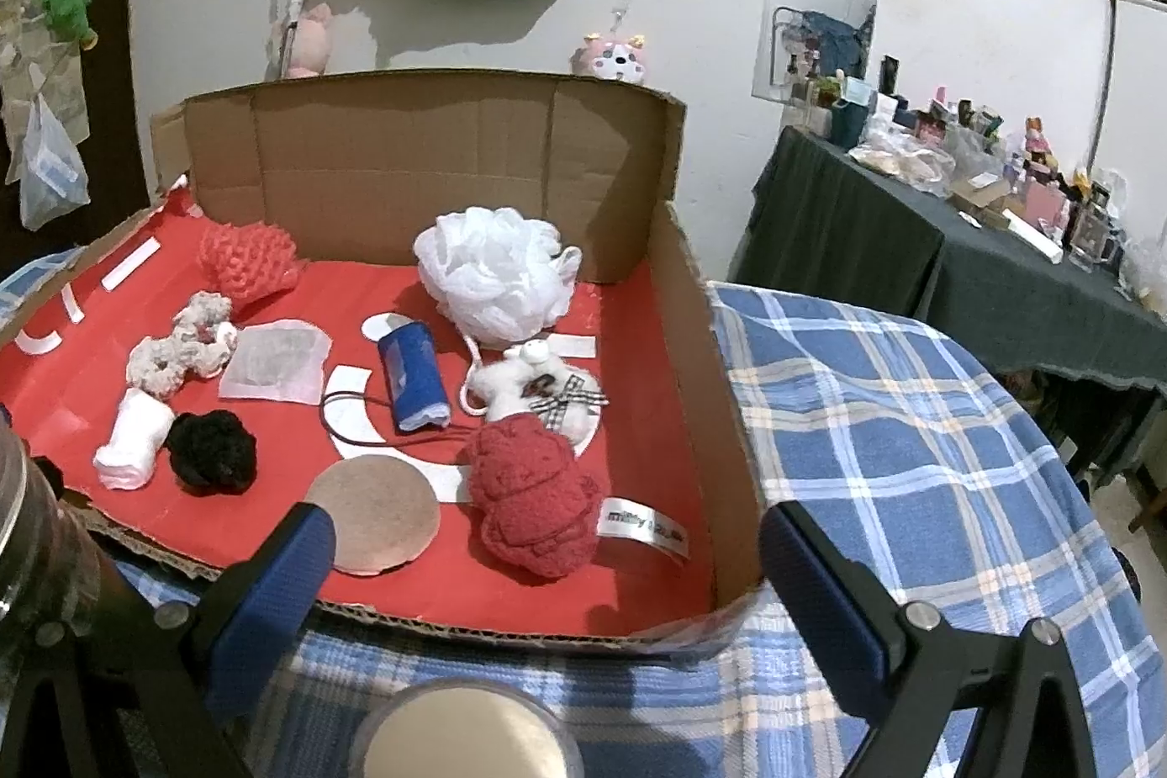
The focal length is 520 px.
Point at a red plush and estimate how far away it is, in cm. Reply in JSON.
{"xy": [531, 490], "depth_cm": 16.7}
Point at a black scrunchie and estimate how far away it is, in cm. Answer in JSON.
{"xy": [213, 457], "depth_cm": 17.1}
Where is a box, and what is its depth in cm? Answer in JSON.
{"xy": [358, 161], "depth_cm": 31.1}
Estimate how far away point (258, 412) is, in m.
0.22
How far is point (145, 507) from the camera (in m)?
0.16
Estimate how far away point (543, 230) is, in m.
0.29
